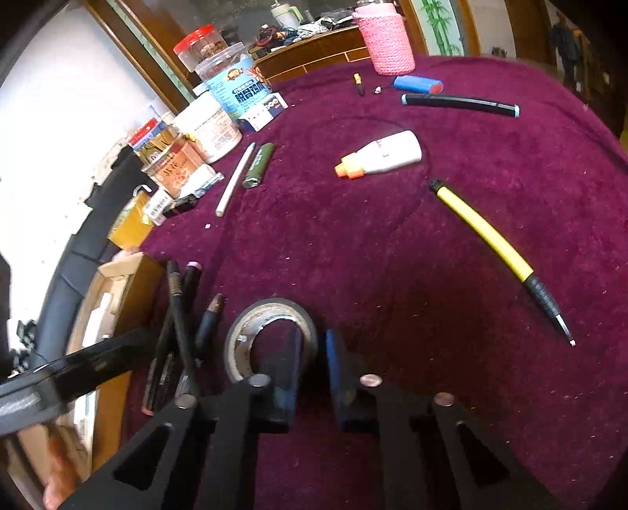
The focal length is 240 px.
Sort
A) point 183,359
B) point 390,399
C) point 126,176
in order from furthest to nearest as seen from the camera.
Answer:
point 126,176, point 183,359, point 390,399

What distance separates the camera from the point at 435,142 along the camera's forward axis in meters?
0.18

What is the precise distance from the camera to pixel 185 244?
0.26 meters

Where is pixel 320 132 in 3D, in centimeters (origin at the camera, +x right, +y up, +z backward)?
(1.2, 17.0, -26.2)

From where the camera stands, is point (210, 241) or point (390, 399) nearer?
point (390, 399)

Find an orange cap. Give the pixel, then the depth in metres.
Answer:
(354,166), 0.179 metres

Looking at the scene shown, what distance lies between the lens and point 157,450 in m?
0.05

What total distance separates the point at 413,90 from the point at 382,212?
233mm

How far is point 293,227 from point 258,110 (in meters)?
0.28

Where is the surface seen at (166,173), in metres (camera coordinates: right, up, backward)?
(-0.215, 0.145, -0.292)

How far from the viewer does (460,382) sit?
91mm

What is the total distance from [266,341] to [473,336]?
122mm

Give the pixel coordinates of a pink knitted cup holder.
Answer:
(387,41)

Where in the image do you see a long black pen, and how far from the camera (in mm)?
[459, 104], 187 mm

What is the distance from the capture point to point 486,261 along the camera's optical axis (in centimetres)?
11.3

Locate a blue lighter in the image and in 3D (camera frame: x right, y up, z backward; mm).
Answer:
[418,84], at (144, 247, -225)

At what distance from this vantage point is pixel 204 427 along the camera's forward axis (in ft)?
0.20

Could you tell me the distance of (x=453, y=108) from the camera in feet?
0.64

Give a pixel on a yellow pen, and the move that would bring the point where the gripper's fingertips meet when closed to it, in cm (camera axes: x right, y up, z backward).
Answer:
[495, 247], offset (10.6, 5.0, 2.0)

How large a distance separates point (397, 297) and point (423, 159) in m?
0.13

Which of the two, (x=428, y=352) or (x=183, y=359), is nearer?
(x=428, y=352)

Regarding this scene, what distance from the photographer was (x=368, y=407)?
0.07m
